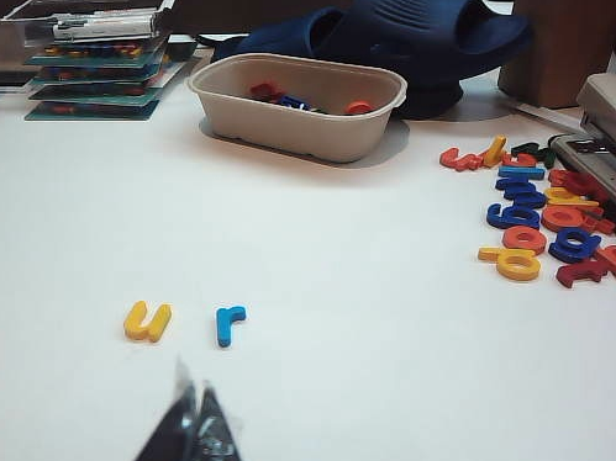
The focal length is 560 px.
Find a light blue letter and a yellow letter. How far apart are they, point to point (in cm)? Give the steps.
Light blue letter: pixel (225, 323), depth ≈ 30.5 cm
Yellow letter: pixel (146, 322), depth ≈ 31.6 cm
Offset in the image plane ≈ 4.5 cm
Depth offset = 31.6 - 30.5 = 1.1 cm
Distance = √(offset in the image plane² + depth offset²) = √(4.5² + 1.1²) = 4.6 cm
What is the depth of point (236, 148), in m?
0.494
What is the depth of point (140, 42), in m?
0.600
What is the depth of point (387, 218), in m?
0.391
